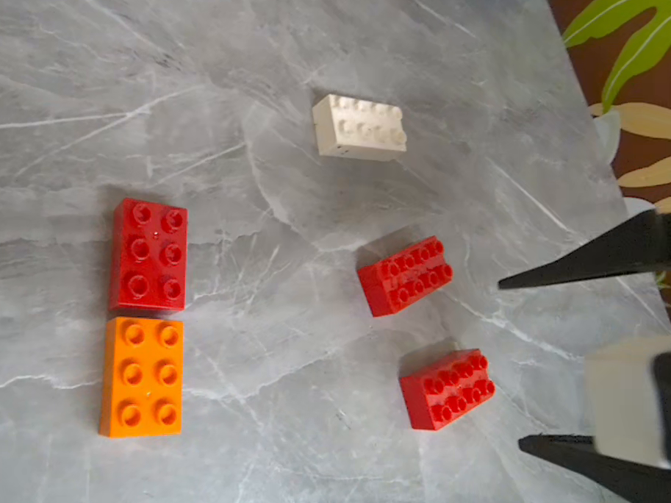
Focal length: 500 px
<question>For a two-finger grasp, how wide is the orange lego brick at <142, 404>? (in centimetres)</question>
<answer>Around 3 centimetres, I'd say.</answer>
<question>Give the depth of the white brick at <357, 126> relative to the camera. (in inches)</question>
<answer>The depth is 13 inches.</answer>
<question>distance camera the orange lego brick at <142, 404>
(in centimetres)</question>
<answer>That's 22 centimetres.</answer>
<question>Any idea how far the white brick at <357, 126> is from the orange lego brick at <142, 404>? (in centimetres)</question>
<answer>Looks like 21 centimetres.</answer>
